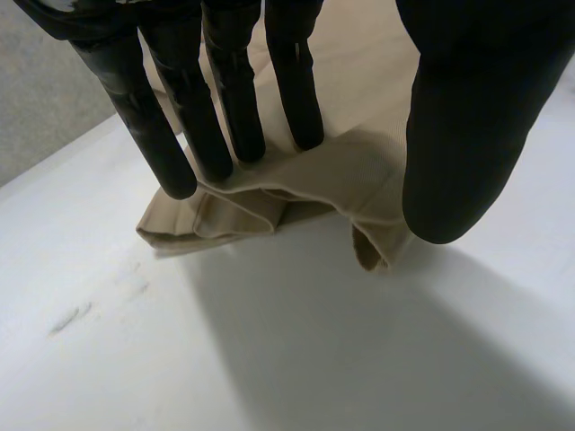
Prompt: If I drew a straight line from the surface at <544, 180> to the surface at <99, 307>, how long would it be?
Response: around 22.3 cm

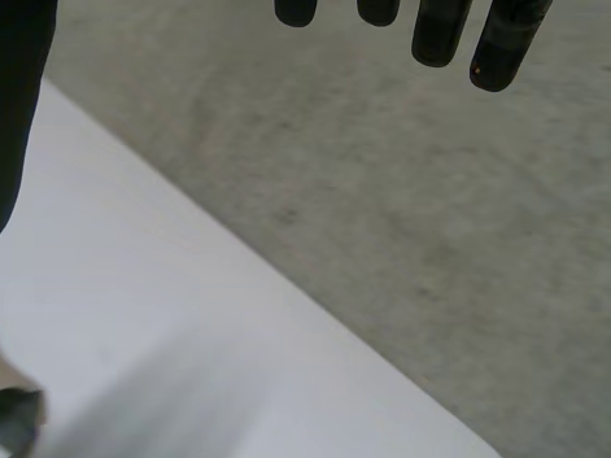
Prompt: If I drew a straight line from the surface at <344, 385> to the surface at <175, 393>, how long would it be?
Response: around 22.7 cm

